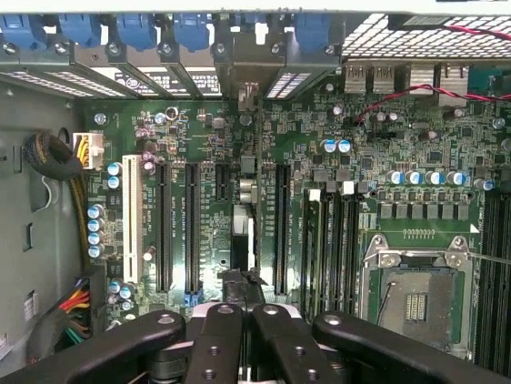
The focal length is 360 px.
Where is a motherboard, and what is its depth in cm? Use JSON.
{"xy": [354, 215], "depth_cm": 24.4}
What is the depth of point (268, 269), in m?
0.249
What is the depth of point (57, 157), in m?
0.199
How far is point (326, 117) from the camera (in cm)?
24.3
